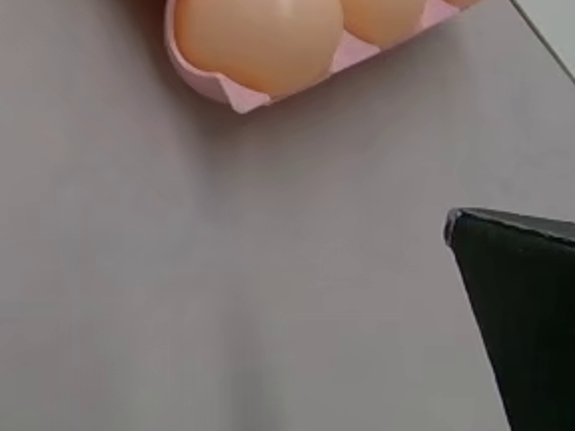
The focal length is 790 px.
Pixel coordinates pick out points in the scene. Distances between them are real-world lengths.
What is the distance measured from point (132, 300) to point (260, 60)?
0.068m

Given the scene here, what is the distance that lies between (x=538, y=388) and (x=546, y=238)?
0.65 inches

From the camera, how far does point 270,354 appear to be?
200mm

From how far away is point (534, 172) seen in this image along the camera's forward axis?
288mm

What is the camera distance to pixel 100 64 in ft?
0.693

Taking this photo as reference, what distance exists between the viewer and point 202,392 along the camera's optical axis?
186mm

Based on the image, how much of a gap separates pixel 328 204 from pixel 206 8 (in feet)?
0.222

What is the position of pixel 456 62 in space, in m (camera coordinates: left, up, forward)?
(-0.060, 0.055, 0.293)

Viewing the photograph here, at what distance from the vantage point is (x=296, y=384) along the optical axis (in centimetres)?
20.1

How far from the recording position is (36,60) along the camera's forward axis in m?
0.200

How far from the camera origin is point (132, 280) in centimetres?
18.8

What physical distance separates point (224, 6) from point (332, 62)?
0.036 m

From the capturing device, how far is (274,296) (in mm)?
208

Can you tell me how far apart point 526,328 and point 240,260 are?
0.402 ft

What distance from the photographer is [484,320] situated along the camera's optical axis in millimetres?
104

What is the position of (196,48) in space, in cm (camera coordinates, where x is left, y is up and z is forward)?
(2.4, 4.3, 20.2)

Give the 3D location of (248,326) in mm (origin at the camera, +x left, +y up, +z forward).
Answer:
(10, -28, 200)

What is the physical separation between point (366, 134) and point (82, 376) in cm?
12.4
